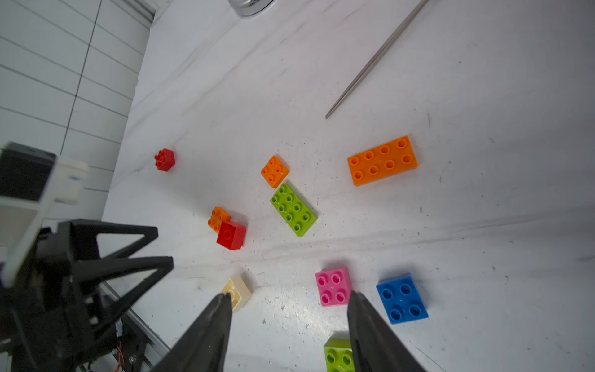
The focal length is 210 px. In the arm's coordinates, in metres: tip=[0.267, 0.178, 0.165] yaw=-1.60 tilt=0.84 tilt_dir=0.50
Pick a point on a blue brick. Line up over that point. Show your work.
Blue brick: at (397, 291)
Going straight down, the gripper lands at: (358, 267)
Error right in the image: about 0.037 m
Error up in the image: about -0.014 m
Image right, in the arm's axes = (cos(yaw), sin(yaw)) = (cos(-1.60), sin(-1.60)) = (-0.029, -1.000)
Image up, in the arm's axes = (-sin(yaw), cos(yaw)) = (1.000, -0.029)
Move = error right * image right + error up * image up = 0.037 * (-0.029, -1.000) + (-0.014) * (1.000, -0.029) = (-0.015, -0.037) m
Target = tip + move = (0.267, 0.178) + (-0.015, -0.037) = (0.252, 0.141) m
Distance to move = sqrt((-0.015)^2 + (-0.037)^2) = 0.040 m
Lined up already (within 0.02 m)? 0.040 >= 0.02, so no
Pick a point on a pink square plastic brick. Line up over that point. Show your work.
Pink square plastic brick: at (333, 281)
Going straight down, the gripper lands at: (358, 267)
Error right in the image: about -0.021 m
Error up in the image: about -0.012 m
Image right, in the arm's axes = (cos(yaw), sin(yaw)) = (cos(-1.60), sin(-1.60)) = (-0.029, -1.000)
Image up, in the arm's axes = (-sin(yaw), cos(yaw)) = (1.000, -0.029)
Move = error right * image right + error up * image up = -0.021 * (-0.029, -1.000) + (-0.012) * (1.000, -0.029) = (-0.011, 0.021) m
Target = tip + move = (0.267, 0.178) + (-0.011, 0.021) = (0.256, 0.199) m
Distance to move = sqrt((-0.011)^2 + 0.021^2) = 0.024 m
Lined up already (within 0.02 m)? 0.024 >= 0.02, so no
